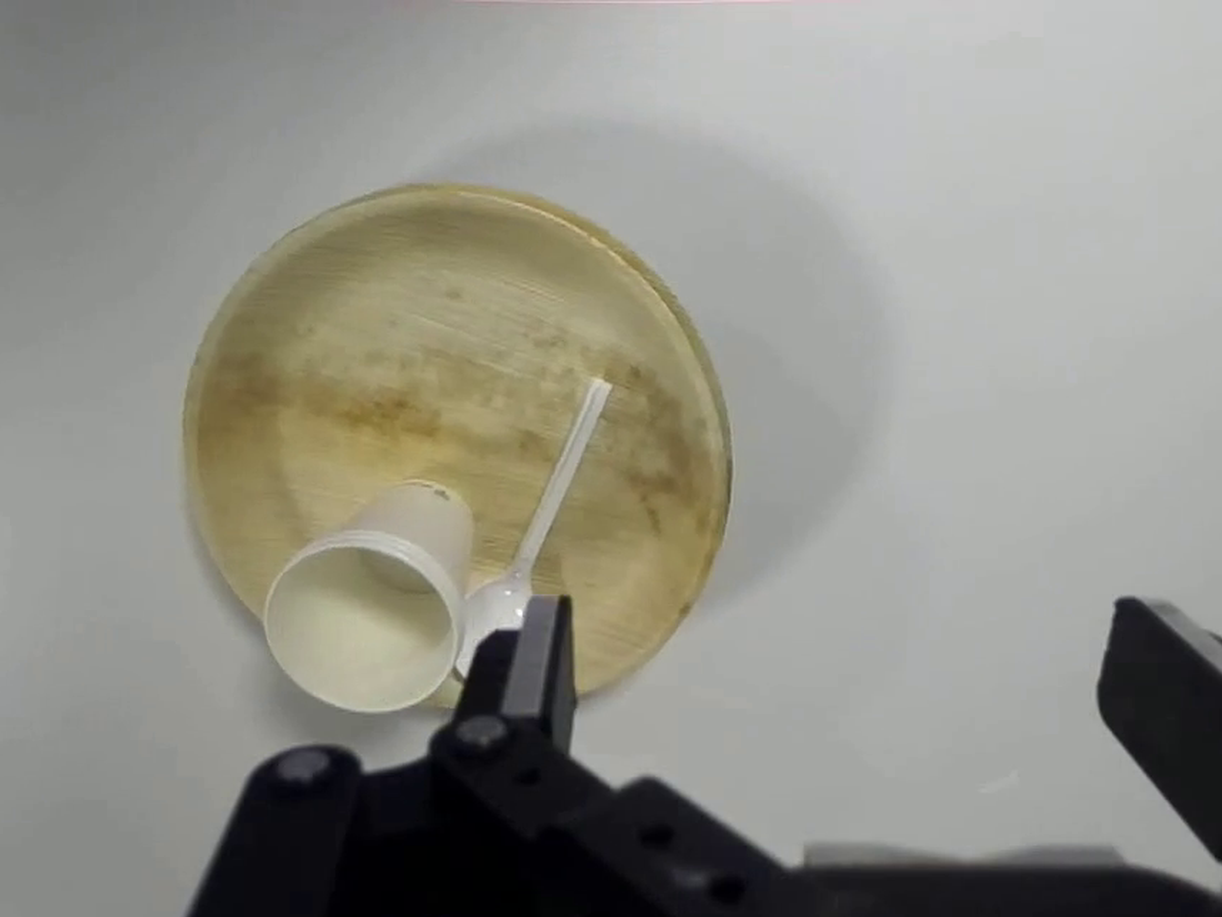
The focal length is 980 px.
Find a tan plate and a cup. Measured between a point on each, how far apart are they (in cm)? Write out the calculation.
Tan plate: pixel (410, 337), depth ~ 45.2 cm
Cup: pixel (366, 594), depth ~ 48.4 cm
Gap across the image ~ 12.5 cm
Depth gap = 48.4 - 45.2 = 3.2 cm
Distance = sqrt(gap across the image**2 + depth gap**2) = sqrt(12.5**2 + 3.2**2) = 12.9 cm
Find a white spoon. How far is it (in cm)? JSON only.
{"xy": [500, 597], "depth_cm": 47.8}
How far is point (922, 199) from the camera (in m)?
0.459
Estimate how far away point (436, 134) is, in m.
0.447
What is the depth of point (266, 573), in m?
0.474
